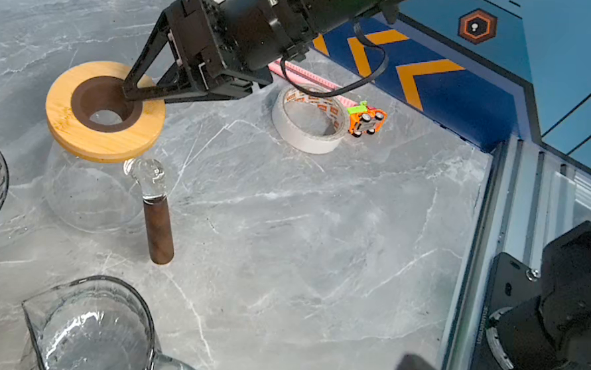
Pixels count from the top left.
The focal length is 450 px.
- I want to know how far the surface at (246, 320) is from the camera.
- About 431 mm from the camera.
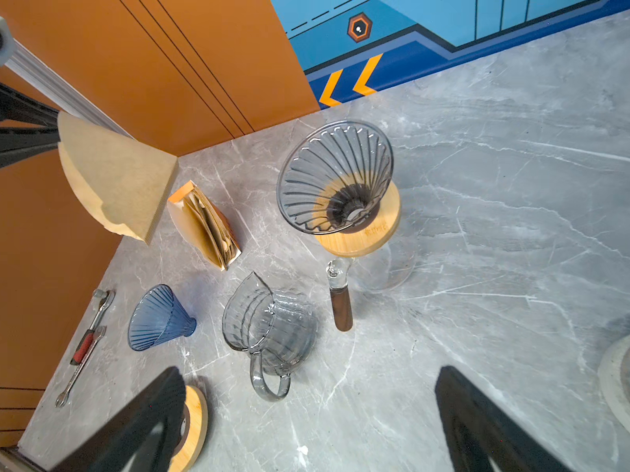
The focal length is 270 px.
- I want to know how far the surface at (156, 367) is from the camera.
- About 470 mm from the camera.
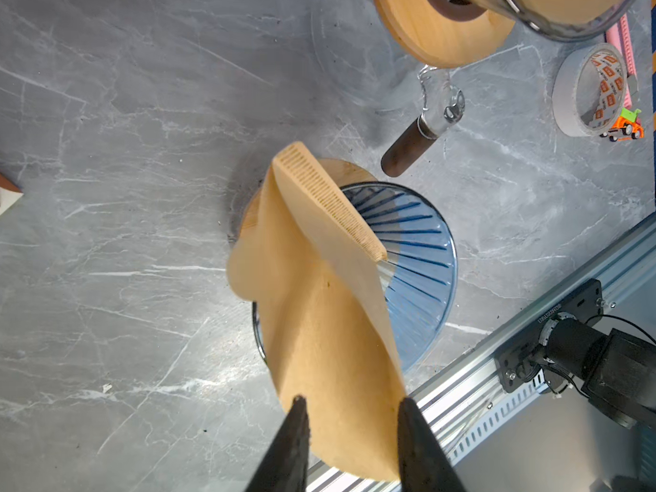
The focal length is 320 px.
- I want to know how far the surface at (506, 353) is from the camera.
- About 414 mm from the camera.
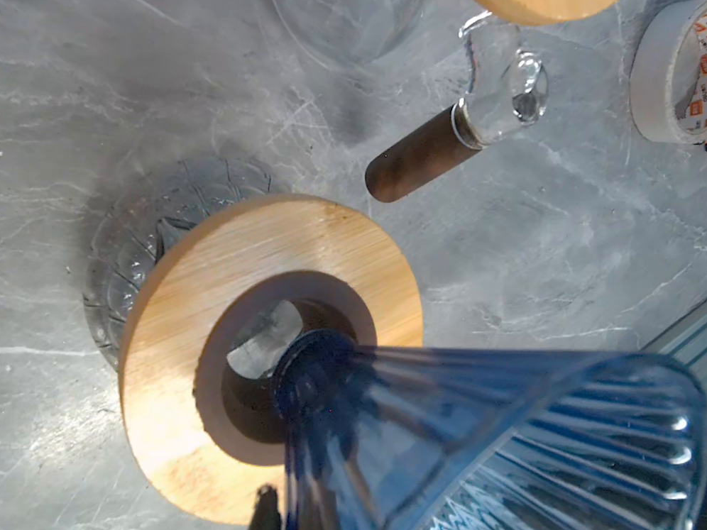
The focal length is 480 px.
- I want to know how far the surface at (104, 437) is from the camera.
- About 230 mm from the camera.
